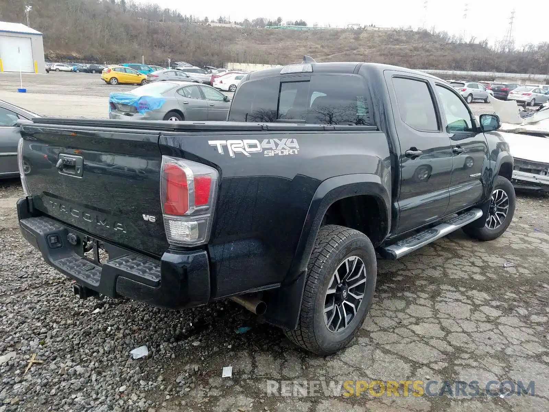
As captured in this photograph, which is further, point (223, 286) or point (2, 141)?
point (2, 141)

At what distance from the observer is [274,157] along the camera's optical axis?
7.16 ft

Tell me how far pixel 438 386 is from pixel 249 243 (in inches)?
59.6

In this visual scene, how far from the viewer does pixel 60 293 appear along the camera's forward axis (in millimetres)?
3461

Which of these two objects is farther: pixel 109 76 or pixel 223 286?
pixel 109 76

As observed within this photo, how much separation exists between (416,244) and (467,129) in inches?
60.4

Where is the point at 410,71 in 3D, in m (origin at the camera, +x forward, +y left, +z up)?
(3.61, -1.22, 1.20)

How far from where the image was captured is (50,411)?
220 centimetres

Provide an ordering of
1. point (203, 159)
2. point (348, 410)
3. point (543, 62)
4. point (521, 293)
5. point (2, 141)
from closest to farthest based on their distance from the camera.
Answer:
point (203, 159) < point (348, 410) < point (521, 293) < point (2, 141) < point (543, 62)

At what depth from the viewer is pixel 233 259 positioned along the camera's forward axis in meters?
2.08

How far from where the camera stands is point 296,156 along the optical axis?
2289 mm

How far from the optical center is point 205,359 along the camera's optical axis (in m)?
2.64

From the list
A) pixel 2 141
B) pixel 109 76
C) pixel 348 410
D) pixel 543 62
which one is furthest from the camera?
pixel 543 62

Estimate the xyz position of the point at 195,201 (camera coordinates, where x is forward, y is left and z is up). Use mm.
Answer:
(1900, 370, 20)

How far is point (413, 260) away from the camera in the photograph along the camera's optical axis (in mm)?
4551

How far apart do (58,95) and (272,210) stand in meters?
23.0

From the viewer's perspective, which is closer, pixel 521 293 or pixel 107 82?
pixel 521 293

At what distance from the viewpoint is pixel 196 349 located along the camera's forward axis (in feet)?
9.02

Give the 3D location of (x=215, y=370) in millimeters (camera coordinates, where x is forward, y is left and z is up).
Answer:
(2549, 371, -1039)

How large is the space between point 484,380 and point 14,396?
2826 mm

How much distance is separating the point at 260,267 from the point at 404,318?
167 centimetres

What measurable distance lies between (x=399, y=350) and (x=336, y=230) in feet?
3.26

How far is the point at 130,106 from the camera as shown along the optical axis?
1063 centimetres
